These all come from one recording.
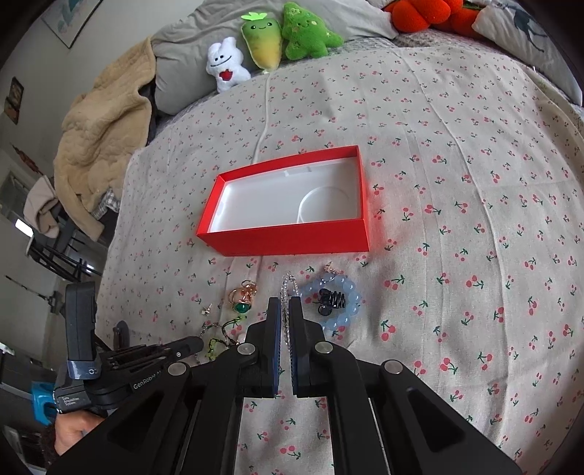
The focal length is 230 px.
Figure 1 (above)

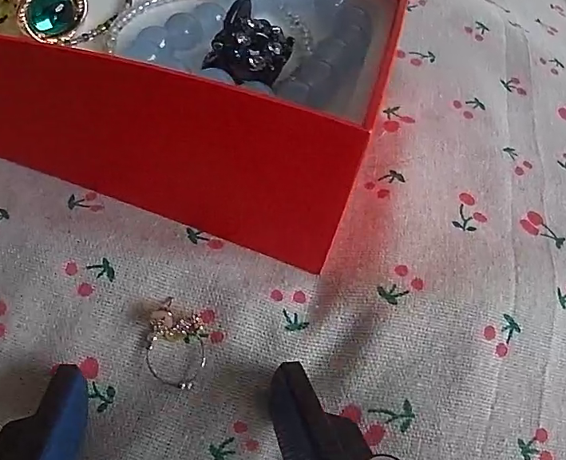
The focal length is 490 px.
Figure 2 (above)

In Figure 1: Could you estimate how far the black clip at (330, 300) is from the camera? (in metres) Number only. 0.196
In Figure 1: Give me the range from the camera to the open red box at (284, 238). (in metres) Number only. 0.210
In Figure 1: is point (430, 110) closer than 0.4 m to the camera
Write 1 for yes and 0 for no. 1
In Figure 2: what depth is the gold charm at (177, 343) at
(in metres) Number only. 0.121
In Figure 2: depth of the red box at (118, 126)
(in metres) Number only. 0.118
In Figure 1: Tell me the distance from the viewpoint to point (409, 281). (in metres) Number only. 0.173
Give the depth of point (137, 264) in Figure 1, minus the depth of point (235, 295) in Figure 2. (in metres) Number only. 0.245
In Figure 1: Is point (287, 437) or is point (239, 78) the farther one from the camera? point (239, 78)
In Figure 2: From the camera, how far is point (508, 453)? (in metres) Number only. 0.108
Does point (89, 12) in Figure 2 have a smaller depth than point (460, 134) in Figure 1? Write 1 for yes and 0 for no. 1
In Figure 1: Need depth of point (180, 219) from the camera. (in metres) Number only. 0.356
